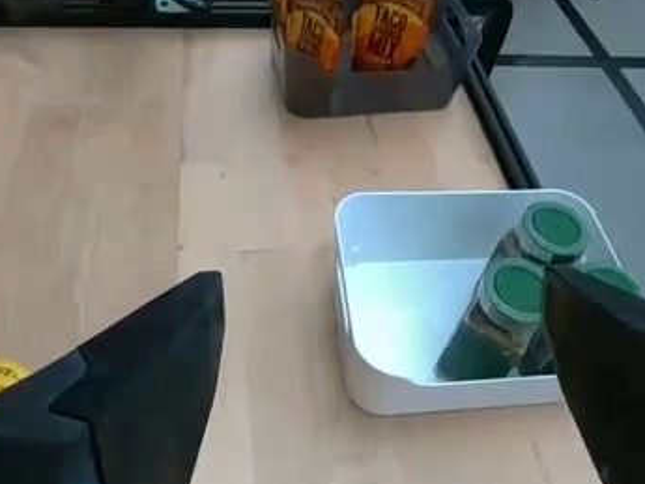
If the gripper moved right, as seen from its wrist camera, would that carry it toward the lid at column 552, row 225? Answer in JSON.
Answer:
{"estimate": "yes"}
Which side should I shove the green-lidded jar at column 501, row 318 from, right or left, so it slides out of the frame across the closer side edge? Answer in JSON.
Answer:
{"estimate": "left"}
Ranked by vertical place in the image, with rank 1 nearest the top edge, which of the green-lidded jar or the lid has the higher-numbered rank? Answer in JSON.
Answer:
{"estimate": "the green-lidded jar"}
